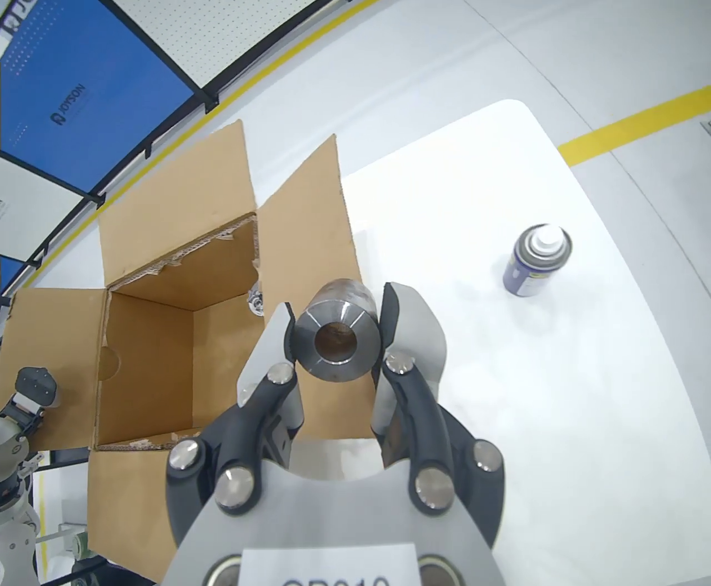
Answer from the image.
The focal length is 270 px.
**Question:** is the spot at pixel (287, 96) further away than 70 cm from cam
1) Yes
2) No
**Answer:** 1) Yes

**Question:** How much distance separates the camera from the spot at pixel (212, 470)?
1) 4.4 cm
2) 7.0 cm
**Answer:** 2) 7.0 cm

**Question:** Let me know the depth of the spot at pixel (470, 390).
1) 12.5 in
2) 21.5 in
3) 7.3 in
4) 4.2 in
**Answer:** 1) 12.5 in

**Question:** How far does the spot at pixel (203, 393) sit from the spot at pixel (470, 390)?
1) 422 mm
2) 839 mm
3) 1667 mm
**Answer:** 1) 422 mm

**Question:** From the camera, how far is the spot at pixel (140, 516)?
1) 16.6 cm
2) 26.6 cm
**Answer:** 2) 26.6 cm

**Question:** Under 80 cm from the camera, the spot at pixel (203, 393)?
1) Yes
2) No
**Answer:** 1) Yes

